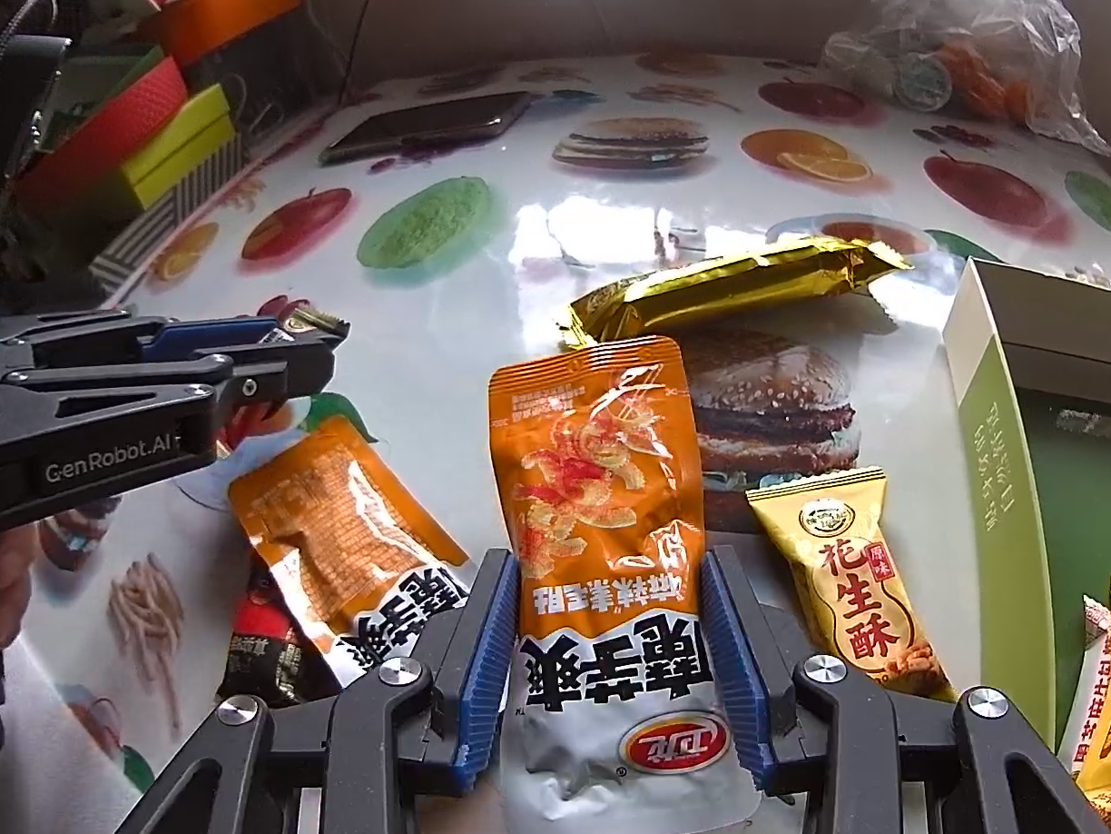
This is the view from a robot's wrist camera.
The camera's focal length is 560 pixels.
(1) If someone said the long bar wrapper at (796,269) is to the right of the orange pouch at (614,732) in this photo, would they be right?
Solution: Yes
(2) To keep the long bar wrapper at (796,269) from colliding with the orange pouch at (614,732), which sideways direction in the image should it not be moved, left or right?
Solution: Left
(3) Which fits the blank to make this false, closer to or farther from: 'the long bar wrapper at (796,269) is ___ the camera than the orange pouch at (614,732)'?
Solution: Closer to
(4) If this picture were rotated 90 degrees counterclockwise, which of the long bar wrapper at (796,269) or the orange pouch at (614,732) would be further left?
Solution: The long bar wrapper
